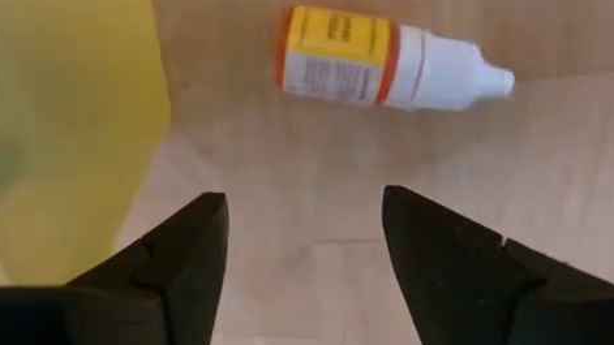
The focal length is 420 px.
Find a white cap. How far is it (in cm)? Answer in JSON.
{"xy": [445, 77], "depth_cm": 8.8}
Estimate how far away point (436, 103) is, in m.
0.09
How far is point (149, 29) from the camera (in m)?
0.10
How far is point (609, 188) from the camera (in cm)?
10.2
